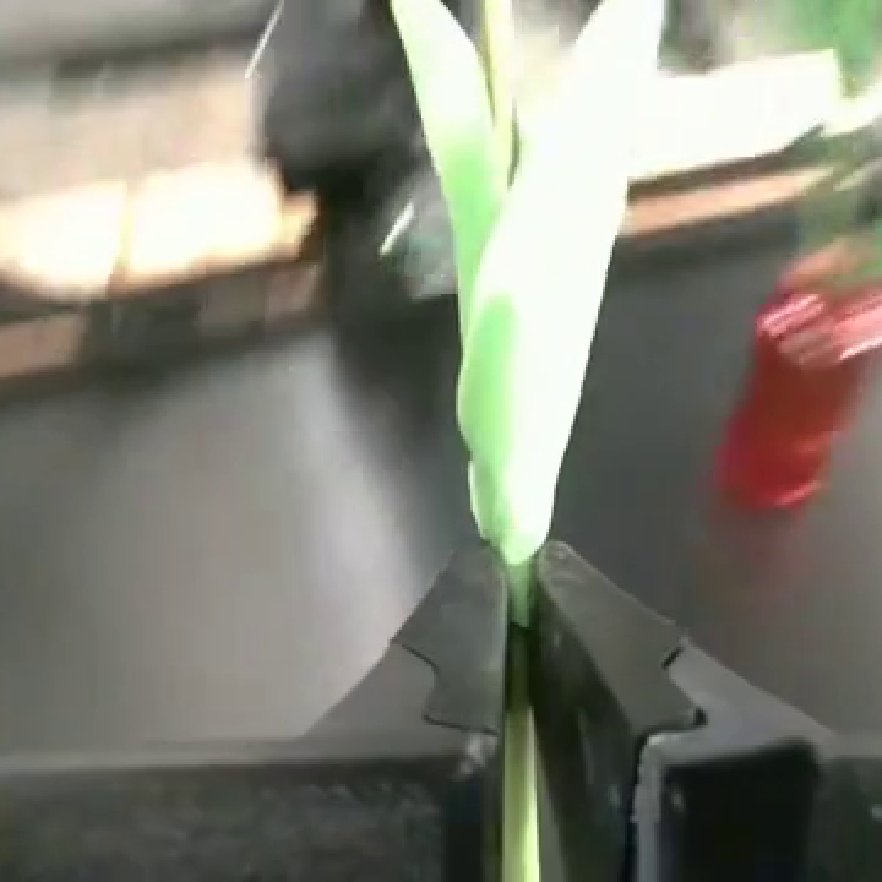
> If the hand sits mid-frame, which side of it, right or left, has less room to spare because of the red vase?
Right
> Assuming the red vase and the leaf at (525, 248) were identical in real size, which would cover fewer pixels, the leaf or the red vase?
The red vase
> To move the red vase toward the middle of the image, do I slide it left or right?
Left
